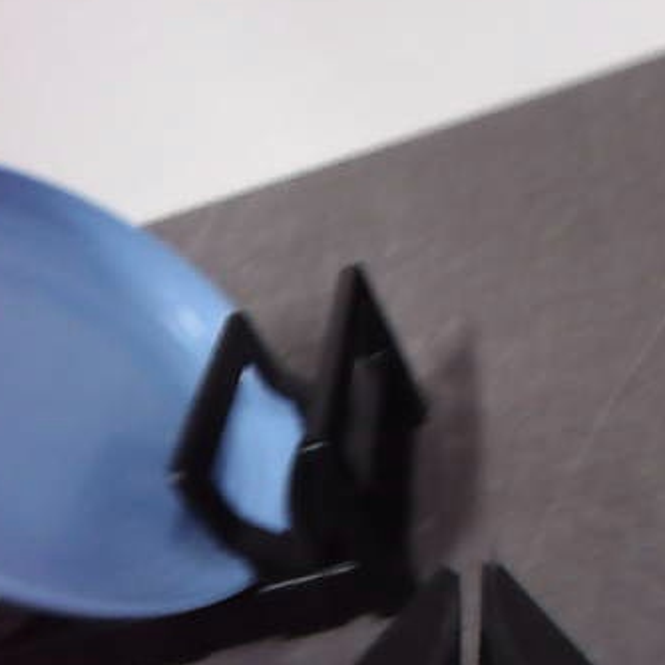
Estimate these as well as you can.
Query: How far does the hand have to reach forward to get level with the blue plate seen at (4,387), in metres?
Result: ~0.199 m
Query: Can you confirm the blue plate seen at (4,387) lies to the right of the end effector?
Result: nope
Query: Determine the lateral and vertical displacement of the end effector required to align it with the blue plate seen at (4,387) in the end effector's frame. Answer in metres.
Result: left 0.167 m and down 0.048 m
